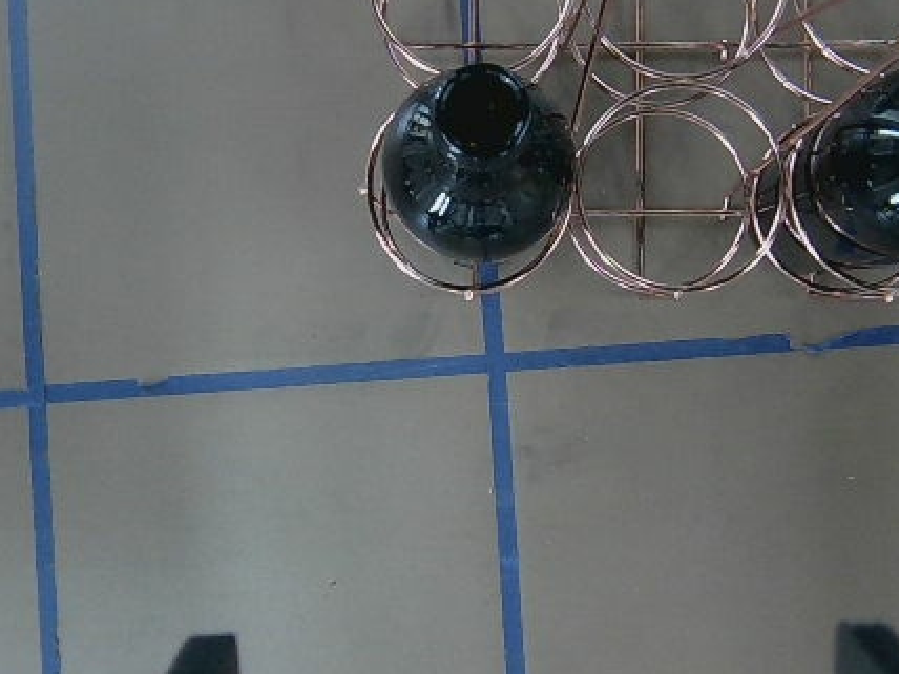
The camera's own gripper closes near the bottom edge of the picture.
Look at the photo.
image from the wrist: is it up or down to get on the basket @ 685,40
Answer in a sentence. Answer: That's a move up.
how far ahead of the gripper tips is the basket @ 685,40 along its axis
Tell me briefly. Answer: 35.9 cm forward.
Looking at the image, does the basket @ 685,40 sit to the right of the end effector? Answer yes or no. Answer: yes
